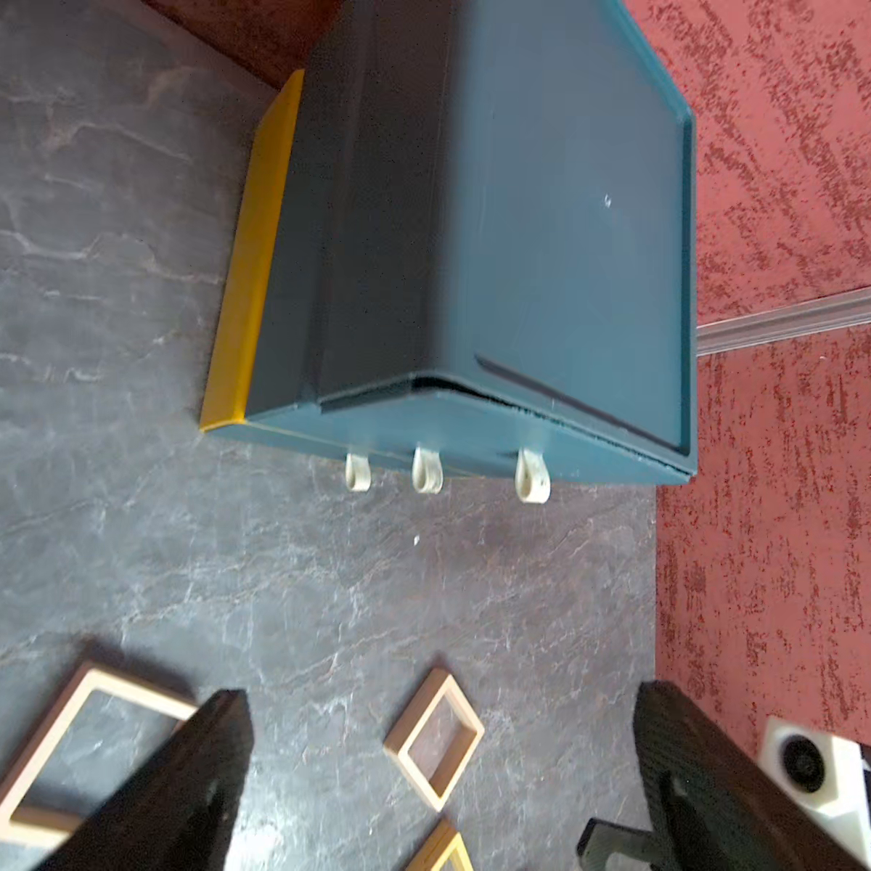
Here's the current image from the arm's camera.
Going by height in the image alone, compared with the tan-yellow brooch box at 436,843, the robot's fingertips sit higher.
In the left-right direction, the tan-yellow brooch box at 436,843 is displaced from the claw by 0.2 inches to the left.
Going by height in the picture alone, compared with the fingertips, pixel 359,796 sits lower.
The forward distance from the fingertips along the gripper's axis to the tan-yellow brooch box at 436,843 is 5.9 inches.
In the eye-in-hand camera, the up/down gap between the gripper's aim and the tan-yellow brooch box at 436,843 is 14.5 inches down.
